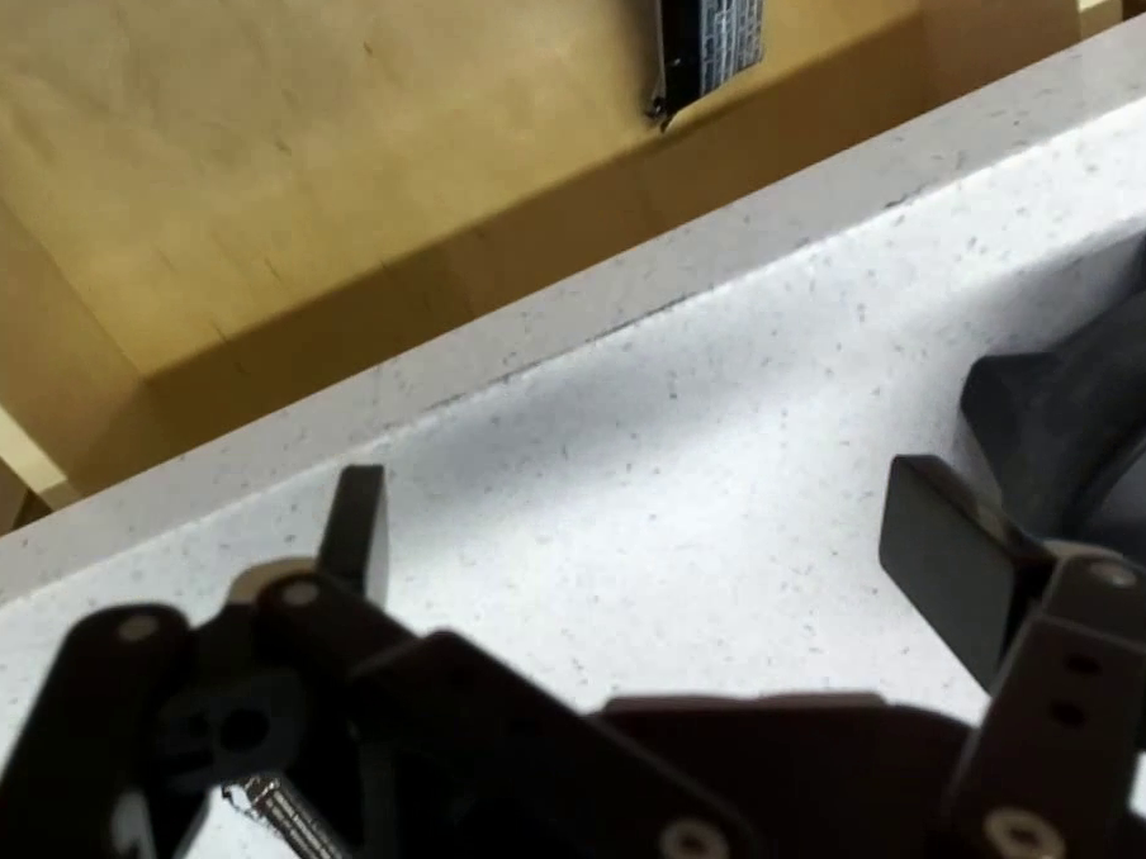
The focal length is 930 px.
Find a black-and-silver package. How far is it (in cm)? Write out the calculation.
Location: (714, 24)
Opposite edges: (658, 35), (761, 38)
Span in pixels = √((761 - 658)² + (38 - 35)²) = 103 px
True span ≈ 3.7 cm
Distance = focal length × true span / span in pixels = 930 × 3.7 / 103 = 33.4 cm
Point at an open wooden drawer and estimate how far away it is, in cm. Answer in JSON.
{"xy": [251, 161], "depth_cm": 35.0}
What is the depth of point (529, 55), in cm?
34.0
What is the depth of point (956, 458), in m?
0.27
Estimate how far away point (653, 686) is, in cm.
30.6
